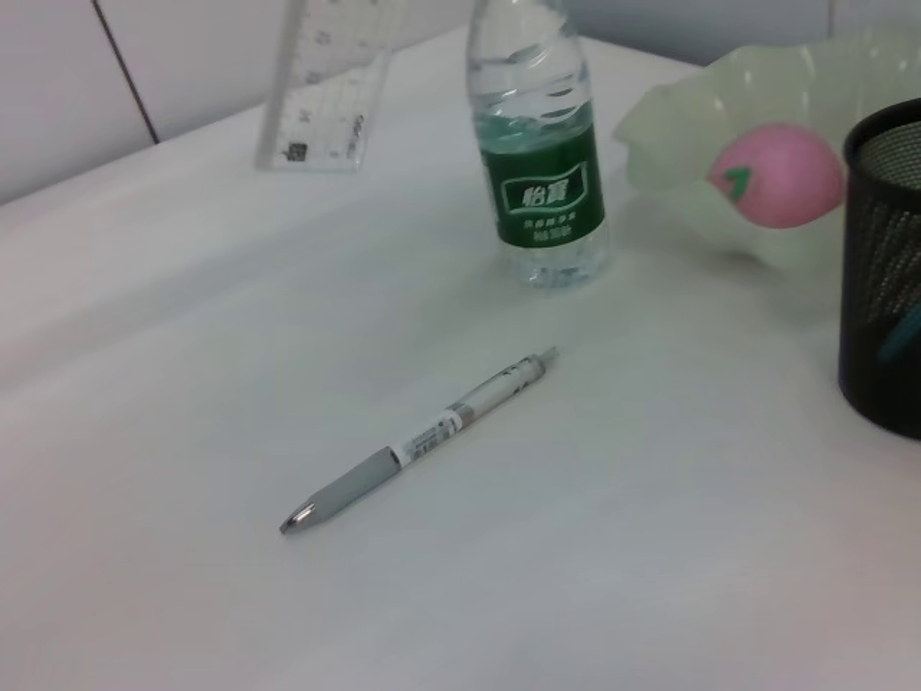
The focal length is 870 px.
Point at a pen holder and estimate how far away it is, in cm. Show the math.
Location: (885, 275)
Opposite edges: (879, 111), (879, 426)
Apparent size = 426 − 111 = 315 px
Actual size ≈ 11.8 cm
Distance from the camera = focal length × actual size ÷ apparent size = 870 × 11.8 ÷ 315 = 32.6 cm
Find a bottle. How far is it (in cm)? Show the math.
Location: (540, 144)
Opposite edges: (478, 149), (594, 134)
Apparent size = √((594 − 478)² + (149 − 134)²) = 117 px
Actual size ≈ 5.8 cm
Distance from the camera = focal length × actual size ÷ apparent size = 870 × 5.8 ÷ 117 = 43.1 cm
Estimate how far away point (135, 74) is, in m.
0.792
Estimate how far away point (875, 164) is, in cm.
33.2
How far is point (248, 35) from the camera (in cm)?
82.2
